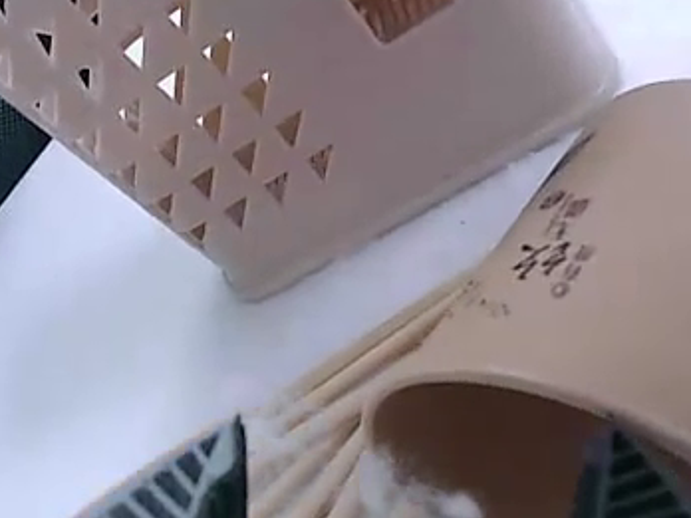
Between point column 680, row 437 and point column 517, row 517, the one closer to the camera is point column 680, row 437.
Between point column 612, row 382 and point column 225, row 96, the one closer to the camera is point column 612, row 382.
Between point column 554, row 330 and point column 153, row 382, the one closer to the camera is point column 554, row 330.
Along the camera's viewing axis, point column 386, row 207 is 291 millimeters out.
Measured in 3D, the distance from point column 153, row 382 to point column 517, row 517 is 161 millimeters.
